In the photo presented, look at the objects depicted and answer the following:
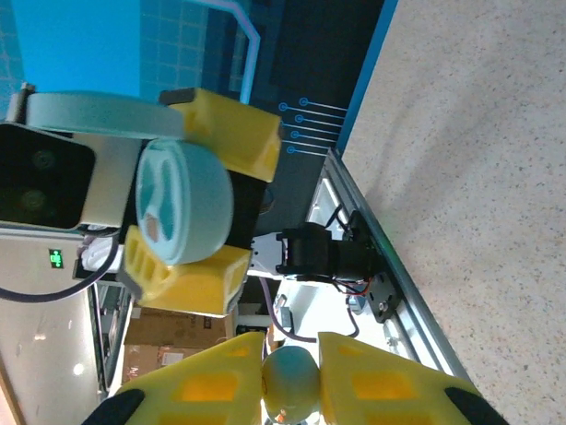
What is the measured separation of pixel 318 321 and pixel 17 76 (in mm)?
730

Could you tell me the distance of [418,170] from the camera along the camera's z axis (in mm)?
482

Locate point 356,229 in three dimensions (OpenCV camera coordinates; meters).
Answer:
(0.125, 0.028, 0.616)

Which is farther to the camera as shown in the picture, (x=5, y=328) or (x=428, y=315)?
(x=5, y=328)

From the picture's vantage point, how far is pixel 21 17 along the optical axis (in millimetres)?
589

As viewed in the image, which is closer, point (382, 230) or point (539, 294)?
point (539, 294)

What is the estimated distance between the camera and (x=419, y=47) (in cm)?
50.7

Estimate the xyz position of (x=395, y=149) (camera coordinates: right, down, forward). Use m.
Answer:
(0.169, -0.095, 0.543)

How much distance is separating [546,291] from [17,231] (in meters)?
0.956

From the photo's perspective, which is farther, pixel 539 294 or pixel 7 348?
pixel 7 348

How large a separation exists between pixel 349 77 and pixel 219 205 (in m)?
0.691

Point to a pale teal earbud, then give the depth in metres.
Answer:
(290, 383), 0.082 metres

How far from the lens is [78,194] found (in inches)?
6.57

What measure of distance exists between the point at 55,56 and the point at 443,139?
0.647 meters

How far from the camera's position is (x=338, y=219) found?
0.665m

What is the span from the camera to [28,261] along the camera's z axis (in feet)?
11.836

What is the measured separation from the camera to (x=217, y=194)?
0.106m

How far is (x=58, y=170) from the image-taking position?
160 mm
